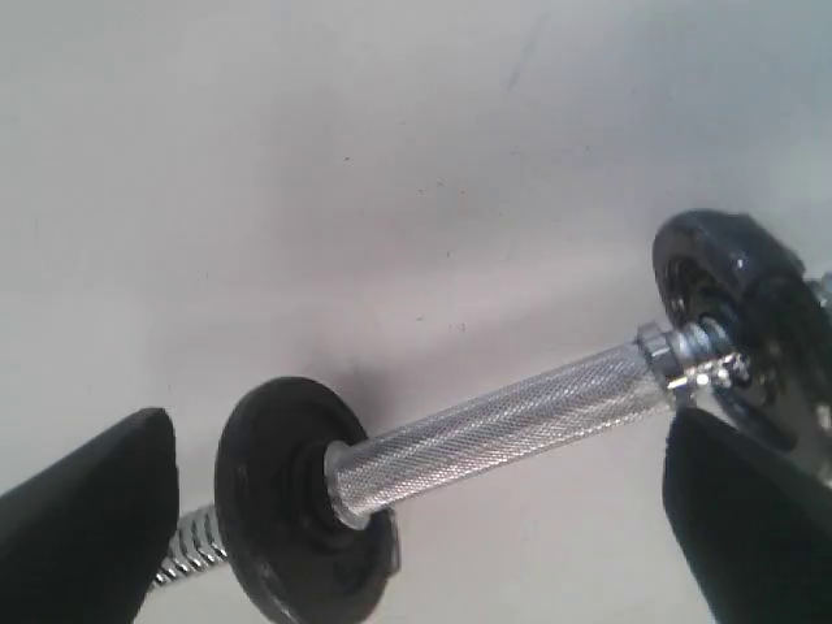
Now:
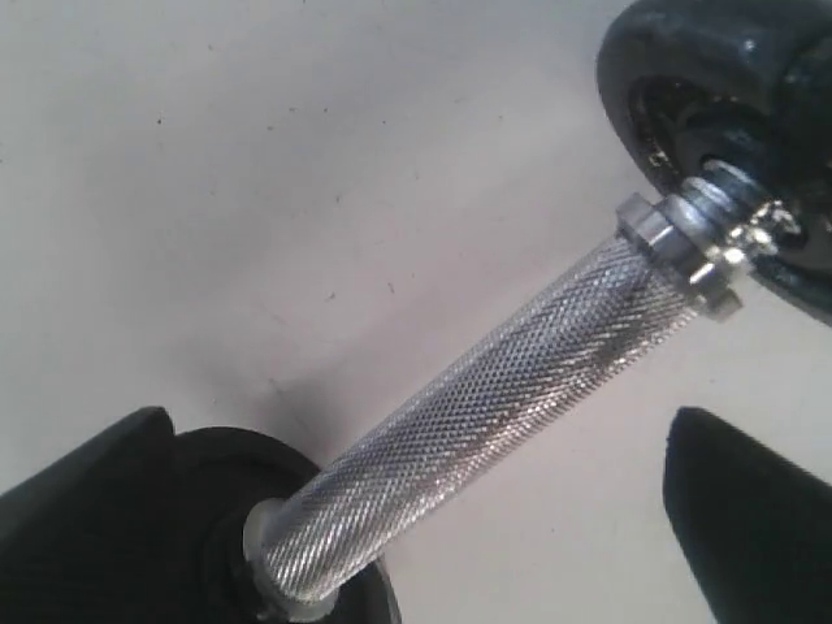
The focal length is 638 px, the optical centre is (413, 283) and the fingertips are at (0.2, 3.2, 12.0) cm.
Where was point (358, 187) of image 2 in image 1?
[464, 251]
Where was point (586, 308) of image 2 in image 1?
[600, 381]
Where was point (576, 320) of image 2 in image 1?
[591, 386]
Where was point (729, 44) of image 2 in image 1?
[730, 257]
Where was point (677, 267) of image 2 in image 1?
[665, 374]
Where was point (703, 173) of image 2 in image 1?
[700, 323]
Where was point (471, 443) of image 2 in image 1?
[498, 439]
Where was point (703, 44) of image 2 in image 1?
[718, 251]
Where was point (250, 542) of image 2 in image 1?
[328, 463]
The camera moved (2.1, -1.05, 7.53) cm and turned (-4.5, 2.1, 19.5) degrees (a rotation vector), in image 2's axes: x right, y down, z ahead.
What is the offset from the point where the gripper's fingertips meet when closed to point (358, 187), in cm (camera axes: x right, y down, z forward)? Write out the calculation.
In image 1: (464, 251)
Lens distortion: small
Without the rotation = (464, 251) rotated by (4.5, -2.1, -19.5) degrees = (419, 190)
Shift in x = 419 - 358 = 61 px
Pixels from centre = 419 - 413 = 6 px
Depth = (focal length * move right - pixels from centre * move ahead) / shift = (638 * 2.1 - 6 * 7.53) / 61 = (1339.8 - 45.18) / 61 = 1294.62 / 61 = 21.2 cm
Right of the camera = (x - centre x) * depth / focal length = (358 - 413) * 21.2 / 638 = -1.8 cm
Down from the camera = (y - centre y) * depth / focal length = (187 - 283) * 21.2 / 638 = -3.2 cm
Offset = (right, down, depth) - fingertips = (-1.8, -3.2, 21.2) - (0.2, 3.2, 12.0) = (-2.0, -6.4, 9.2) cm
Would the fingertips close on that exact spot? no
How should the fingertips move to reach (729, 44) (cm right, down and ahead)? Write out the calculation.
In image 1: (730, 257)
Lens distortion: small
Without the rotation = (730, 257) rotated by (4.5, -2.1, -19.5) degrees = (671, 108)
Shift in y = 108 - 44 = 64 px
Pixels from centre = 108 - 283 = -175 px
Depth = (focal length * move down - pixels from centre * move ahead) / shift = (638 * (-1.05) - (-175) * 7.53) / 64 = (-669.9 - (-1317.75)) / 64 = 647.85 / 64 = 10.1 cm
Right of the camera = (x - centre x) * depth / focal length = (729 - 413) * 10.1 / 638 = 5.0 cm
Down from the camera = (y - centre y) * depth / focal length = (44 - 283) * 10.1 / 638 = -3.8 cm
Offset = (right, down, depth) - fingertips = (5.0, -3.8, 10.1) - (0.2, 3.2, 12.0) = (4.8, -7.0, -1.9) cm
Would the fingertips close on that exact spot? no
